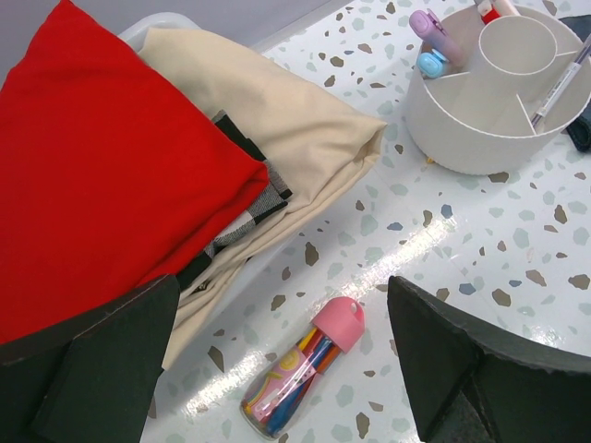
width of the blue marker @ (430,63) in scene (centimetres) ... 2.2
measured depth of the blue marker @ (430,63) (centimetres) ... 29.7
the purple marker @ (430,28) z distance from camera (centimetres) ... 28.7
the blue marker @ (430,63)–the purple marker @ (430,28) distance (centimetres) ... 2.6
